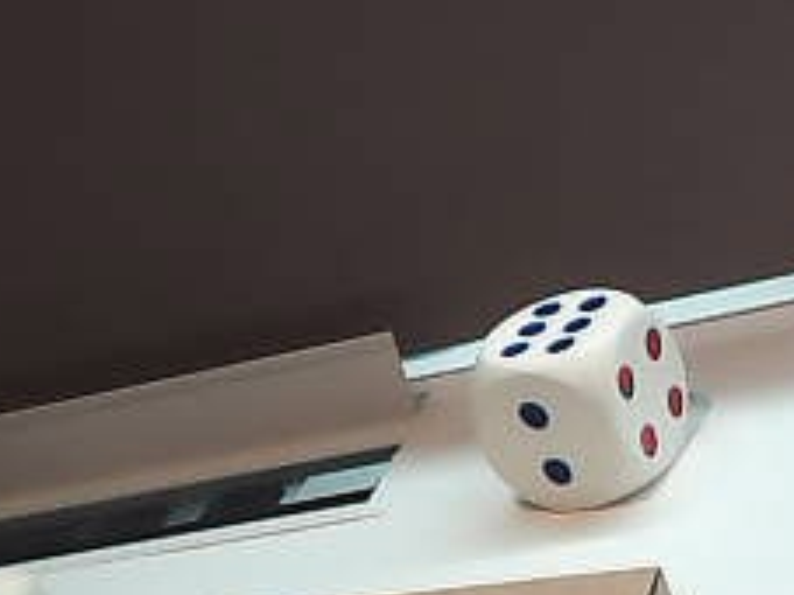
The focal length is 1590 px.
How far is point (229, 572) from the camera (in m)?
0.83
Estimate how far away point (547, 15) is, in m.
0.82
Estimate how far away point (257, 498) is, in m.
0.90
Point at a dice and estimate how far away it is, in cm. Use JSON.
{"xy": [578, 379], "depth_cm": 72.6}
